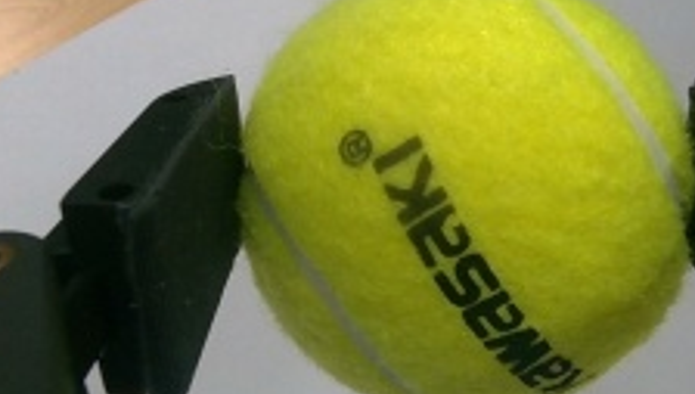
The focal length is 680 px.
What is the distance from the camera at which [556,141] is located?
0.067 m

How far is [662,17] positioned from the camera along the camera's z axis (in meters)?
0.401

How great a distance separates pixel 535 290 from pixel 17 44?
0.398 meters

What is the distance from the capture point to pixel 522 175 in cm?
6.6

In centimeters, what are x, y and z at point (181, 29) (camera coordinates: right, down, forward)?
(-8.9, -9.1, 37.6)

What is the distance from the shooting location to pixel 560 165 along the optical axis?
0.066m

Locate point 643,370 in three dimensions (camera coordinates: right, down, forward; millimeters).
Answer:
(122, 72, 267)

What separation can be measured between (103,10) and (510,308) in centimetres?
40.1

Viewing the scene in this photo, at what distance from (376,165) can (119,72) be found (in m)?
0.315

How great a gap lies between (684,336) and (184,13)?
0.999ft

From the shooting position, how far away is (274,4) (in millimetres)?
391

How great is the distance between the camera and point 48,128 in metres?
0.332

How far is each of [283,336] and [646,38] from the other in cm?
28.0

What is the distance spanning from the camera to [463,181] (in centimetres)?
6.7

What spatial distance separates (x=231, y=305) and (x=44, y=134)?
12.9 cm

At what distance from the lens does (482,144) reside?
0.066 metres

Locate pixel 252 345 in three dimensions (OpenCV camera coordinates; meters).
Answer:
(-0.036, 0.058, 0.269)

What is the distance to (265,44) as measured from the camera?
14.57 inches
